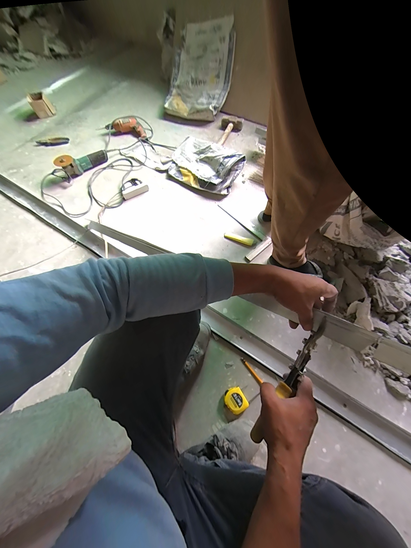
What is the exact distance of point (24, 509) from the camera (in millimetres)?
109

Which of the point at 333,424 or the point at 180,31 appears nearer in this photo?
the point at 333,424

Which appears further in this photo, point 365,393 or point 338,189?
point 365,393

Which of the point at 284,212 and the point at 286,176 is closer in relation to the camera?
the point at 286,176

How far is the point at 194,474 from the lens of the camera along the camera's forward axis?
0.33 metres

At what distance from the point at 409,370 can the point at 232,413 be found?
0.53 m

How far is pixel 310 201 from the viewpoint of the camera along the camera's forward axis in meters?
0.48

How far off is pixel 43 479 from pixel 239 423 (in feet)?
2.02

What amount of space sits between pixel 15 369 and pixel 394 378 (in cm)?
98.7

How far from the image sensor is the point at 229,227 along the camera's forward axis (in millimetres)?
921

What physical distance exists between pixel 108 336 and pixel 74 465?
207 mm

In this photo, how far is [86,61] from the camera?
5.131ft

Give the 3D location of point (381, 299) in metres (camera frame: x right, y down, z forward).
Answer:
(0.676, 0.096, 0.719)

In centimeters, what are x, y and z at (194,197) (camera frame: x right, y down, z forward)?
(-6.2, -42.1, 102.9)

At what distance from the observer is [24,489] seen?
0.364 ft

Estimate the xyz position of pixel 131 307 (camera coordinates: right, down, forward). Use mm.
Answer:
(-99, 45, 252)

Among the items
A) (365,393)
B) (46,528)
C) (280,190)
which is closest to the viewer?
(46,528)

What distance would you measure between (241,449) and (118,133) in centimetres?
177.8

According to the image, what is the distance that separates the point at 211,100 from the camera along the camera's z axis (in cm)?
123.3

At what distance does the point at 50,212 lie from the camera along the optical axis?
1.04 m

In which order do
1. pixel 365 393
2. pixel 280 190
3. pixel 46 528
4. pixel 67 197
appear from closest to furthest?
1. pixel 46 528
2. pixel 280 190
3. pixel 365 393
4. pixel 67 197

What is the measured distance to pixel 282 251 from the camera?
695mm

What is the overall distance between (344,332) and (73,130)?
6.568 ft
